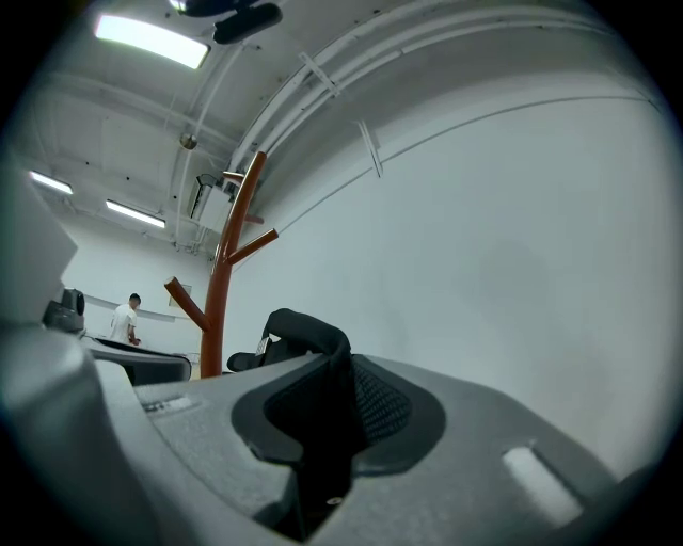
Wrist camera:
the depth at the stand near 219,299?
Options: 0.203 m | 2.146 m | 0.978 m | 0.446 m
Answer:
0.203 m
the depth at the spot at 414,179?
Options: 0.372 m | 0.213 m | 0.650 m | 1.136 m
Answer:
0.650 m
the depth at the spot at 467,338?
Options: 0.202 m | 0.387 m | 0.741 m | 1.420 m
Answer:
0.387 m
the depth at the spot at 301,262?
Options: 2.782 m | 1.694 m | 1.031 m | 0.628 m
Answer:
1.031 m
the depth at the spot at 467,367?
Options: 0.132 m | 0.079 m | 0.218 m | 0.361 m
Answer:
0.361 m
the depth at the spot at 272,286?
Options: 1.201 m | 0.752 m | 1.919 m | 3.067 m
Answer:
1.201 m
